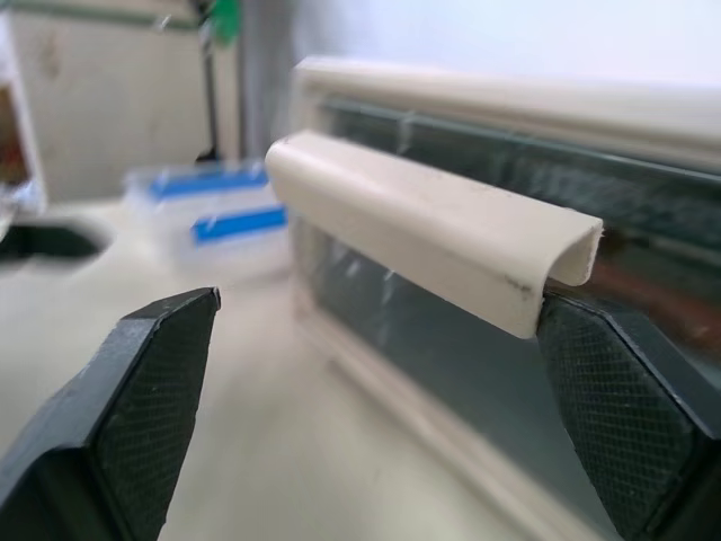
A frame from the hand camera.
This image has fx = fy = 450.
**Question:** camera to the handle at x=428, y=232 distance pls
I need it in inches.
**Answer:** 4.2 inches.

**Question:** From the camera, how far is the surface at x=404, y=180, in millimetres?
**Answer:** 125 millimetres.

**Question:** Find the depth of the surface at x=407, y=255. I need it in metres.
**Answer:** 0.116 metres.

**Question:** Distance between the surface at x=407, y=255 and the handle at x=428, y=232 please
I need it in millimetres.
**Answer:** 12 millimetres.

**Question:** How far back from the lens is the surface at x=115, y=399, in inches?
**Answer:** 2.3 inches.

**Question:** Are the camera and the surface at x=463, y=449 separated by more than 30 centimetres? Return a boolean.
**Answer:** False

